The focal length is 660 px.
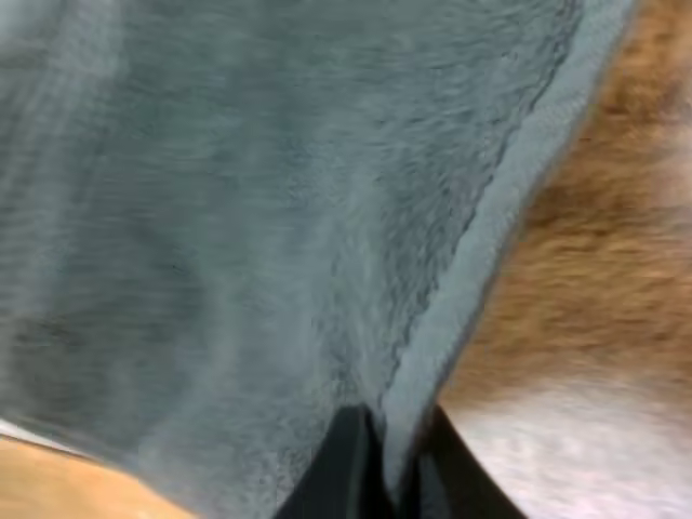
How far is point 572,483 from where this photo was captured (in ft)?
0.688

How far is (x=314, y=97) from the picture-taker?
161 millimetres

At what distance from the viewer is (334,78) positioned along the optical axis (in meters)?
0.158

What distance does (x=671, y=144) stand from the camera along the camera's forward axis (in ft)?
0.579

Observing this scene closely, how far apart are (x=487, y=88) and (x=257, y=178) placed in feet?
0.211

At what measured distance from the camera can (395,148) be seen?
0.150 metres

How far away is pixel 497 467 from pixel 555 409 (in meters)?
0.030

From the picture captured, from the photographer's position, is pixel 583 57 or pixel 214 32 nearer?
pixel 583 57

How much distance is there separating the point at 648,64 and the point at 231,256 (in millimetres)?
122

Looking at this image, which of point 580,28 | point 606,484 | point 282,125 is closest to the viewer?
point 580,28

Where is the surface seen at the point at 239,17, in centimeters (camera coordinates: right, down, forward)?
(-2.9, -6.3, 16.6)

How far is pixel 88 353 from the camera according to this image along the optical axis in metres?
0.197

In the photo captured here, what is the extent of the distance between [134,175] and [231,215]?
0.036 meters

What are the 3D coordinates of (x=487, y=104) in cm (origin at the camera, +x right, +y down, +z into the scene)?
(2.8, -3.5, 14.0)

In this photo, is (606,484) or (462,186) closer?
(462,186)

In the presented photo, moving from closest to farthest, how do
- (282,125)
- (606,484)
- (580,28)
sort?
(580,28), (282,125), (606,484)

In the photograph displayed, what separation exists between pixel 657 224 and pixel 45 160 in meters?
0.181

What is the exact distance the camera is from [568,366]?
0.203 metres

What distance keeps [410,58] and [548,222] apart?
0.058 meters

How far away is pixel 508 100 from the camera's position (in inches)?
5.38

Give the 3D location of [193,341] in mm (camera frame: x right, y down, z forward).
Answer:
(-45, 20, 185)

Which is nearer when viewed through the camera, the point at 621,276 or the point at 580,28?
the point at 580,28

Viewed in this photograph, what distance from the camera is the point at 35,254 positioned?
0.204m
